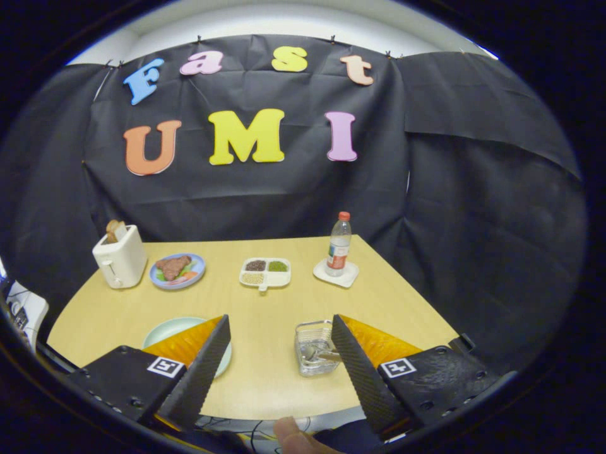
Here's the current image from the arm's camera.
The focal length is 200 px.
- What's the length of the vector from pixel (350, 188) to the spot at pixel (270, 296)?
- 72.6 centimetres
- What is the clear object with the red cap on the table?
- It is a plastic bottle.
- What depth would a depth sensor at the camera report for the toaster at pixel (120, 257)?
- 39.7 centimetres
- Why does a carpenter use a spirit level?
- A spirit level shows whether a surface is perfectly horizontal or vertical.
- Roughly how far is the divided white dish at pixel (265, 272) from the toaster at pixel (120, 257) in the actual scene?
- 46.3 centimetres
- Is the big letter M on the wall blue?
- No, it's yellow.
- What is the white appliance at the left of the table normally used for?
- It is a toaster, used for browning slices of bread.
